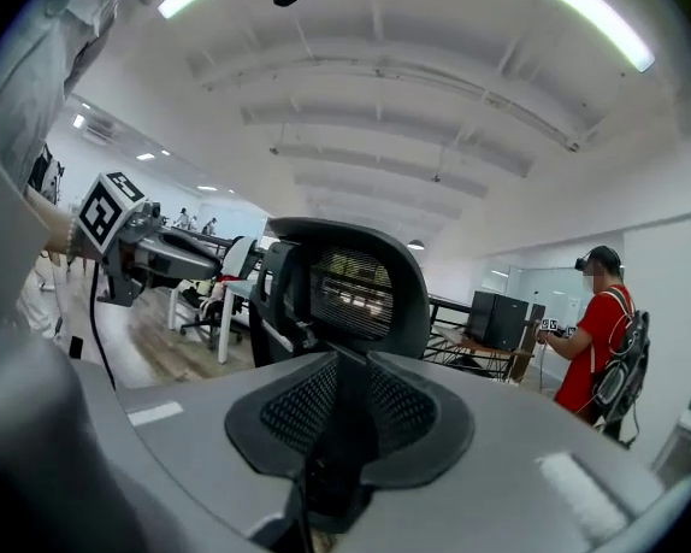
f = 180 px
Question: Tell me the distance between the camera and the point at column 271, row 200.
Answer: 16.0 ft

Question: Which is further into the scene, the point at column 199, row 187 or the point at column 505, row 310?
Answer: the point at column 199, row 187

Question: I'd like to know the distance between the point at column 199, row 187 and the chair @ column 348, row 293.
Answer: 21.6 ft

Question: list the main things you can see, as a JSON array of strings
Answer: ["black mesh office chair", "person in red shirt", "cube with black and white markers", "white desk", "black box-shaped unit"]

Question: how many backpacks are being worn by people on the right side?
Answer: One backpack is being worn there.

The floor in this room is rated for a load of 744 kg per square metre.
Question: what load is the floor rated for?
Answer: The floor is rated for 744 kg per square metre.

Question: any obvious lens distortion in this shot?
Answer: Yes, there's strong fisheye distortion, with straight lines bending and dark corners.

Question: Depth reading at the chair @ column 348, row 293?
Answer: 0.8 ft

